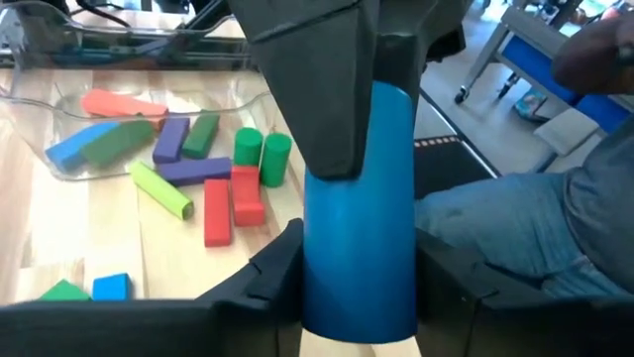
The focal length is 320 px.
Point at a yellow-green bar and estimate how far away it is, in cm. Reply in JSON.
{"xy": [163, 192], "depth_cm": 31.4}
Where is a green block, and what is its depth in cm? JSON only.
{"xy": [196, 145], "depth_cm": 37.1}
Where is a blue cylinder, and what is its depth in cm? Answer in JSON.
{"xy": [360, 237], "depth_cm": 7.6}
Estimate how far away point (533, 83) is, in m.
1.753
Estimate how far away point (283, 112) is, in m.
0.078
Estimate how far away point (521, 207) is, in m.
0.694
